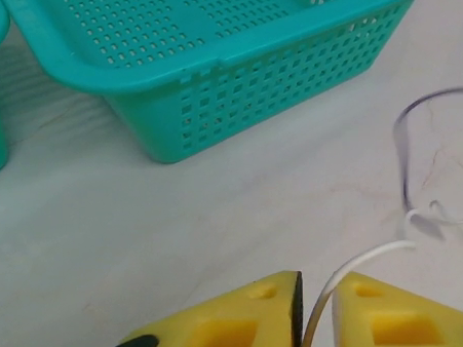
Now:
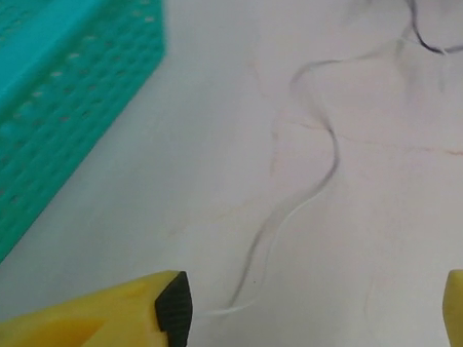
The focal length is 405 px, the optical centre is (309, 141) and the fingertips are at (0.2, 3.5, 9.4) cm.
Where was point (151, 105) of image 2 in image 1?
[341, 99]
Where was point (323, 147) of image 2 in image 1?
out of view
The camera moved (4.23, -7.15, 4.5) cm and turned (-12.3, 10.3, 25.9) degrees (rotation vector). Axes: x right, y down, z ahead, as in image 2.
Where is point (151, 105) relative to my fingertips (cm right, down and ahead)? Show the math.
Same point in image 1: (341, 99)
Lens distortion: small
Without the rotation = (341, 99) rotated by (12.3, -10.3, -25.9) degrees = (227, 16)
Parallax in y = 16 − 105 = -89 px
Pixels from centre = 16 − 141 = -125 px
Depth = (focal length × move down − pixels from centre × move ahead) ÷ parallax = (405 × (-7.15) − (-125) × 4.5) ÷ (-89) = (-2895.75 − (-562.5)) ÷ (-89) = -2333.25 ÷ (-89) = 26.2 cm
Right of the camera = (x − centre x) × depth ÷ focal length = (151 − 309) × 26.2 ÷ 405 = -10.2 cm
Down from the camera = (y − centre y) × depth ÷ focal length = (105 − 141) × 26.2 ÷ 405 = -2.3 cm
From the fingertips = (right, down, depth) − fingertips = (-10.2, -2.3, 26.2) − (0.2, 3.5, 9.4) = (-10.4, -5.8, 16.8) cm
Would the fingertips close on that exact spot? no
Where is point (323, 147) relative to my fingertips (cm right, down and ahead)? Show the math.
Same point in image 1: out of view, so can't triangulate
Depth by eye ≈ 24.0 cm
Right of the camera = (x − centre x) × depth ÷ focal length = (323 − 309) × 24.0 ÷ 405 = 0.8 cm
Down from the camera = (y − centre y) × depth ÷ focal length = (147 − 141) × 24.0 ÷ 405 = 0.4 cm
From the fingertips = (right, down, depth) − fingertips = (0.8, 0.4, 24.0) − (0.2, 3.5, 9.4) = (0.6, -3.1, 14.6) cm
Would the fingertips close on that exact spot? no
